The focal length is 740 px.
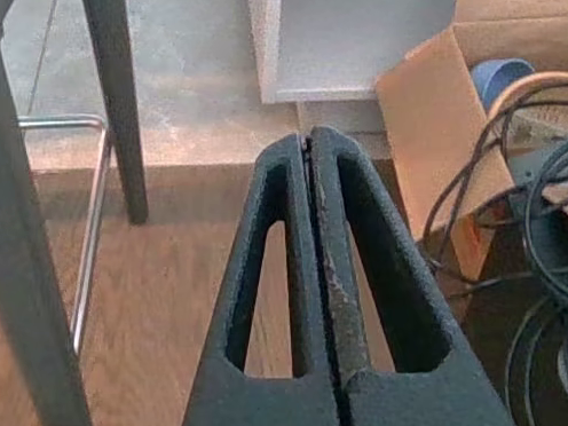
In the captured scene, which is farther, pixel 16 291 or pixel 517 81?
pixel 517 81

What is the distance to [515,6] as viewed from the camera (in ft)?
3.005

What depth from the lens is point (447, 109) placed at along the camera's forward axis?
0.847 metres

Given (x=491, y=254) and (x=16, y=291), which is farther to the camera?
(x=491, y=254)

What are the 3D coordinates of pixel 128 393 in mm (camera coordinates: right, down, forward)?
(-170, 196, 805)

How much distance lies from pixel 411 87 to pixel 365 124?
0.208 m

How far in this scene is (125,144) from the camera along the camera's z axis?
0.865m

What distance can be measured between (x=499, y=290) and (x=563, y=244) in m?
0.135

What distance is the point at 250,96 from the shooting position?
1.158 m

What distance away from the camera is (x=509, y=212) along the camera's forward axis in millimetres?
720

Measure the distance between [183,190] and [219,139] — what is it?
11.5cm

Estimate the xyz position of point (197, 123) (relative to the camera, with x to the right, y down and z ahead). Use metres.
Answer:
(-0.133, -0.137, 1.113)

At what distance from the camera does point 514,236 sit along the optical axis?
69.8 cm

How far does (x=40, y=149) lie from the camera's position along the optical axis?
1064 millimetres

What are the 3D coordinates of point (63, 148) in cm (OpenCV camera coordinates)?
(-32.3, -9.5, 106.1)

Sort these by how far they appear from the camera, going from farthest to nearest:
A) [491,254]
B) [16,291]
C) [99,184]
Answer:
1. [99,184]
2. [491,254]
3. [16,291]

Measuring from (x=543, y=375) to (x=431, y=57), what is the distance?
1.493ft

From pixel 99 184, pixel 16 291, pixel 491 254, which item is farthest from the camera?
pixel 99 184

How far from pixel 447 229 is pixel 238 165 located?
1.277 feet

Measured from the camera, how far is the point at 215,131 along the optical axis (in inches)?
43.24

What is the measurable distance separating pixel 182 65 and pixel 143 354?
548 millimetres

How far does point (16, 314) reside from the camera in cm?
44.5
